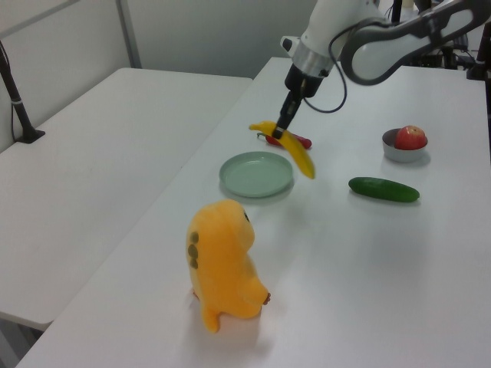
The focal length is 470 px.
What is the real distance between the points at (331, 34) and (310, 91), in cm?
13.3
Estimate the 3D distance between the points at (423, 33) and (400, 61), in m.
0.059
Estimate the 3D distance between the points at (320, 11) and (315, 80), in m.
0.142
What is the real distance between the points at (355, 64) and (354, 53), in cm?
1.9
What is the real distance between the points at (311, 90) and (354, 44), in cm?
17.6
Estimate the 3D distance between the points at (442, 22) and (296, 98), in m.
0.323
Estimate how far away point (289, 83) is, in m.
1.005
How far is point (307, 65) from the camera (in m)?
0.957
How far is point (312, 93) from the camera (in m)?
1.012
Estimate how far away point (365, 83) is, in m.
0.872
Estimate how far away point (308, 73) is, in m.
0.979
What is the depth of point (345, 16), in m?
0.888
